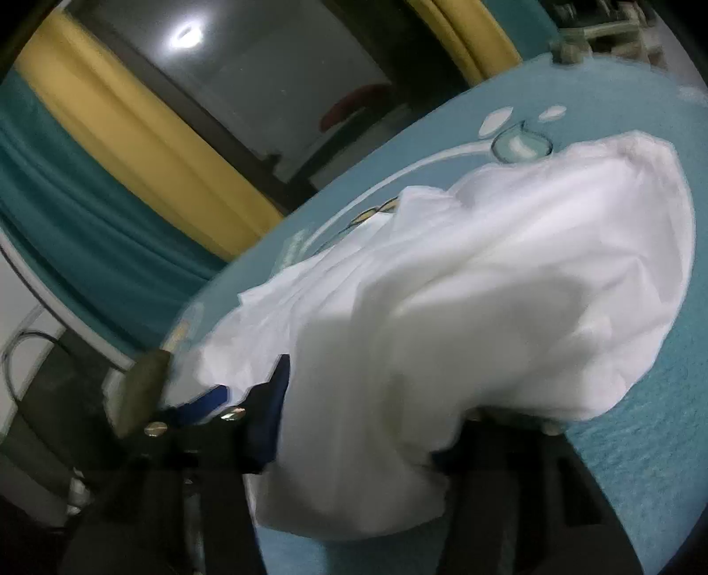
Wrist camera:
Now determine: the spot at pixel <205, 186> or the spot at pixel <393, 147>, which is farther from the camera?
The spot at pixel <205, 186>.
What's the distance to the spot at pixel <144, 407> from the camera position? In centimeters, please.
Approximately 37.4 centimetres.
The spot at pixel <188, 283> vs the spot at pixel <450, 129>: how much deeper into the scene is the first? In centimeters, please.
Approximately 51.0 centimetres.
Quick one: depth of the spot at pixel <508, 127>? In centimeters, please.
Approximately 19.8 centimetres.
Please compute the straight-line distance between the spot at pixel <188, 283> and the spot at pixel <144, 407>. In centimeters, please.
Approximately 51.1 centimetres.
Estimate the camera's range to the spot at pixel <158, 206>. In centimeters, please.
Approximately 61.5 centimetres.
